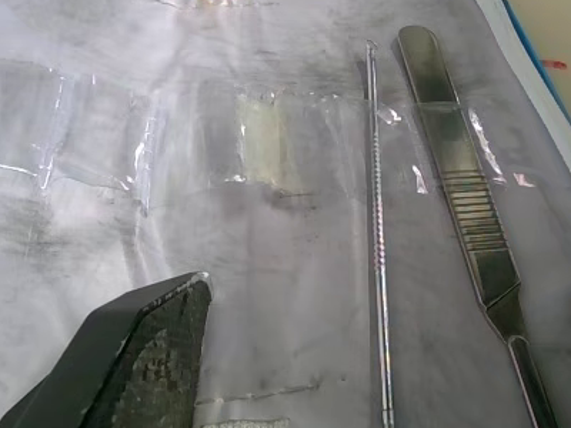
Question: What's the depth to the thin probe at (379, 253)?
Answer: 108mm.

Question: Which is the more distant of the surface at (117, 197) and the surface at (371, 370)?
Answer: The surface at (117, 197).

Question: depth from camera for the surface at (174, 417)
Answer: 79mm.

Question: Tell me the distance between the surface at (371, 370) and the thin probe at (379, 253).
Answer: 24mm.

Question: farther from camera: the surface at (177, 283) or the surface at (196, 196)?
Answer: The surface at (196, 196).

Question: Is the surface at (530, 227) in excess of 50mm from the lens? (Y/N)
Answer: Y.

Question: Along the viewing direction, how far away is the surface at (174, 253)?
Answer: 109mm.

